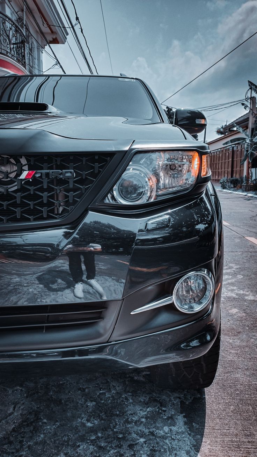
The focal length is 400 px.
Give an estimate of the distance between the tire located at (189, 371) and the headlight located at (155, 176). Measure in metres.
approximately 0.89 m
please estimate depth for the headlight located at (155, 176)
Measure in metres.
approximately 1.63 m
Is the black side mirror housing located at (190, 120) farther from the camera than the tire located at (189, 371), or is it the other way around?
the black side mirror housing
